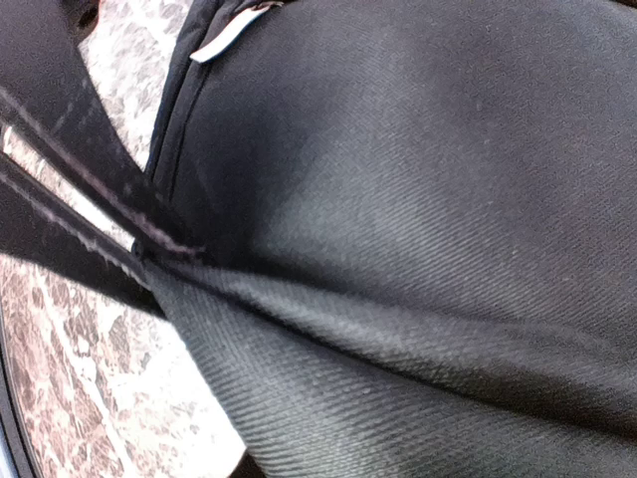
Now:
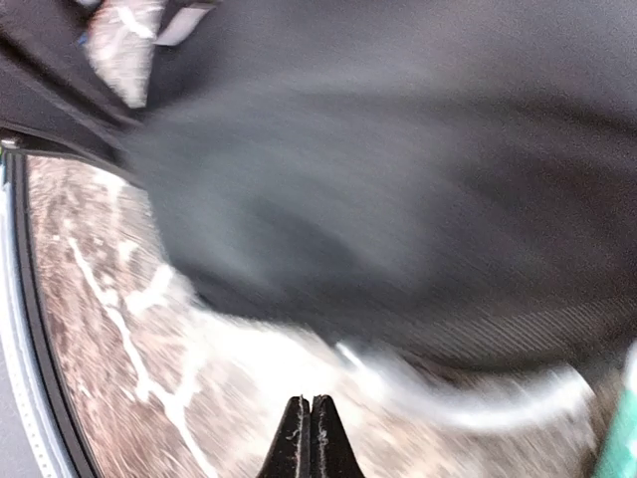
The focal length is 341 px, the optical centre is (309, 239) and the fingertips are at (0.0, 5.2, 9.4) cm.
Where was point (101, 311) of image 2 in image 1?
[74, 379]
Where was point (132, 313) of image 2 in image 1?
[112, 393]
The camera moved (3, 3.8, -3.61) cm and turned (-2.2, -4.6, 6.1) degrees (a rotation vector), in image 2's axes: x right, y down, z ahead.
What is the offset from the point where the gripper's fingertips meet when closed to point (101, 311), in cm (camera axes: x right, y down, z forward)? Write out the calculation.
In image 1: (74, 379)
Lens distortion: too large to triangulate
Depth by eye ≈ 20.3 cm
Right of the camera ≈ -14.4 cm
Down from the camera ≈ 5.0 cm
From the fingertips = (right, down, depth) - fingertips = (-14.4, 5.0, 20.3) - (0.0, 5.2, 9.4) = (-14.4, -0.2, 10.9) cm
Between the fingers? no
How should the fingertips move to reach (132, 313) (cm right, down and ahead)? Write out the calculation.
In image 1: (112, 393)
Lens distortion: too large to triangulate
Depth by eye ≈ 19.1 cm
Right of the camera ≈ -11.1 cm
Down from the camera ≈ 4.6 cm
From the fingertips = (right, down, depth) - fingertips = (-11.1, 4.6, 19.1) - (0.0, 5.2, 9.4) = (-11.1, -0.6, 9.7) cm
Between the fingers? no
